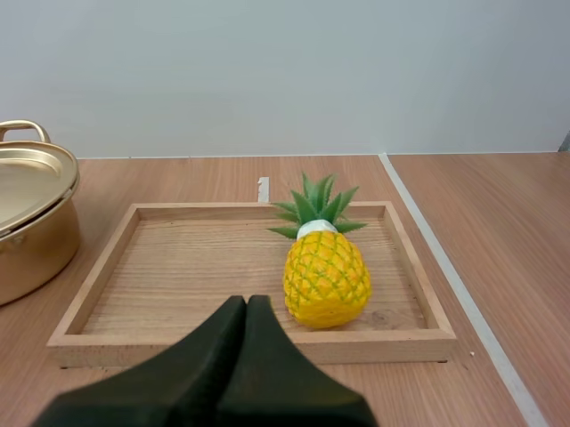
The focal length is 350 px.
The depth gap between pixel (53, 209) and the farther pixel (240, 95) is 0.169 m.
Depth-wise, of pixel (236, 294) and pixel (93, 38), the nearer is pixel (236, 294).
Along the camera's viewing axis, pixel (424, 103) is 0.441 m out.
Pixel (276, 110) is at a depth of 0.441 m.
